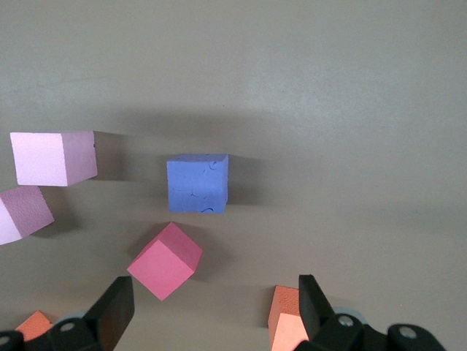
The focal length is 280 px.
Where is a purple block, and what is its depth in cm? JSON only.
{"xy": [25, 212], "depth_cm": 35.1}
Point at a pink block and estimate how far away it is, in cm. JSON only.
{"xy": [168, 261], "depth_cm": 33.4}
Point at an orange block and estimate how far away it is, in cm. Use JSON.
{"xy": [287, 333], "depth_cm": 34.6}
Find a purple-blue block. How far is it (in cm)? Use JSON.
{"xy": [197, 175], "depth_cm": 31.0}
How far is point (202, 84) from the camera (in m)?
0.34
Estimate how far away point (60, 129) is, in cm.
36.6
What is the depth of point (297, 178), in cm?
36.4
